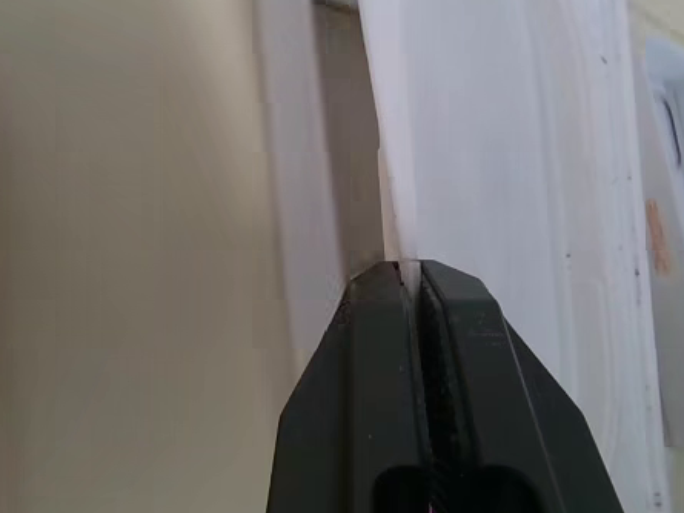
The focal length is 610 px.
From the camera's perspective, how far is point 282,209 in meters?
0.15

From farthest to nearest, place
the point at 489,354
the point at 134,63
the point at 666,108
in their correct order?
1. the point at 666,108
2. the point at 134,63
3. the point at 489,354

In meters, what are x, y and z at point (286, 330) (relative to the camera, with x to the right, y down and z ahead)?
(-0.013, 0.018, 0.149)

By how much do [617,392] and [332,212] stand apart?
3.53 inches

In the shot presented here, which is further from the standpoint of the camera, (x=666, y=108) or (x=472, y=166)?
(x=666, y=108)

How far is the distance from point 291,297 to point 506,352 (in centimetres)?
8.7

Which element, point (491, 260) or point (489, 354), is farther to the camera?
point (491, 260)

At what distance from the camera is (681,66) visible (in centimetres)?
31.5

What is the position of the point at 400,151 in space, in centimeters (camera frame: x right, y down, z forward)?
(0.9, -1.7, 9.7)

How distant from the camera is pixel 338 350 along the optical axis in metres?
0.07

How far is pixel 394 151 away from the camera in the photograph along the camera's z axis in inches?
3.82

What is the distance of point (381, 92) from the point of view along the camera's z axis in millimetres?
99

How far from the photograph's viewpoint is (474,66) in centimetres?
14.2

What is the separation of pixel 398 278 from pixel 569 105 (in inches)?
3.79

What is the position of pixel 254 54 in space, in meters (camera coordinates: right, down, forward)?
(-0.023, -0.054, 0.158)

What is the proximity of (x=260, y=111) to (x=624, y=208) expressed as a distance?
109mm

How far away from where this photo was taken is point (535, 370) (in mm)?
71

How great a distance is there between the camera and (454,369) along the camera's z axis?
68mm

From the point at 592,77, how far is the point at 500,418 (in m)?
0.13

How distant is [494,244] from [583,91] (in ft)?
0.17

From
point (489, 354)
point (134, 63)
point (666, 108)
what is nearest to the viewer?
point (489, 354)

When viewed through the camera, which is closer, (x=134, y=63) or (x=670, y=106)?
(x=134, y=63)

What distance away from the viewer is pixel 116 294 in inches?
4.88
